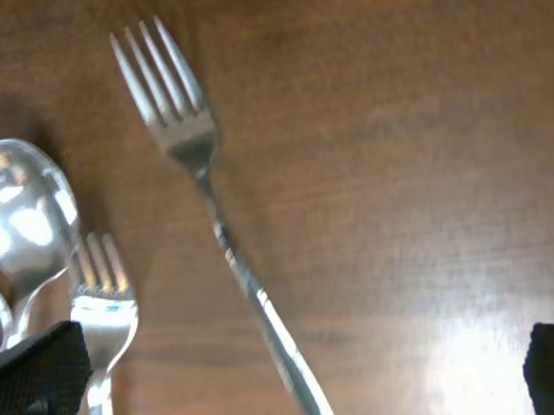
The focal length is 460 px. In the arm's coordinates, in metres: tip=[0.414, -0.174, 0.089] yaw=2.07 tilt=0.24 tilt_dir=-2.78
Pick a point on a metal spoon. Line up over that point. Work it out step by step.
Metal spoon: pixel (20, 194)
Spot straight below the gripper: (295, 217)
Error right in the picture ≈ -0.108 m
Error up in the picture ≈ 0.010 m
Picture right, in the arm's axes = (cos(yaw), sin(yaw)) = (cos(2.07), sin(2.07)) = (-0.479, 0.878)
Picture up, in the arm's axes = (-sin(yaw), cos(yaw)) = (-0.878, -0.479)
Move = error right × picture right + error up × picture up = -0.108 × (-0.479, 0.878) + 0.010 × (-0.878, -0.479) = (0.043, -0.100) m
New position = tip + move = (0.414, -0.174) + (0.043, -0.100) = (0.457, -0.274) m
Distance to move = √(0.043² + (-0.100)²) = 0.109 m
Already lined up (within 0.02 m)? 0.109 ≥ 0.02, so no
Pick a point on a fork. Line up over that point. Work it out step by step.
Fork: pixel (172, 105)
Spot straight below the gripper: (295, 217)
Error right in the picture ≈ -0.048 m
Error up in the picture ≈ 0.046 m
Picture right, in the arm's axes = (cos(yaw), sin(yaw)) = (cos(2.07), sin(2.07)) = (-0.479, 0.878)
Picture up, in the arm's axes = (-sin(yaw), cos(yaw)) = (-0.878, -0.479)
Move = error right × picture right + error up × picture up = -0.048 × (-0.479, 0.878) + 0.046 × (-0.878, -0.479) = (-0.017, -0.064) m
New position = tip + move = (0.414, -0.174) + (-0.017, -0.064) = (0.397, -0.238) m
Distance to move = √((-0.017)² + (-0.064)²) = 0.066 m
Already lined up (within 0.02 m)? 0.066 ≥ 0.02, so no
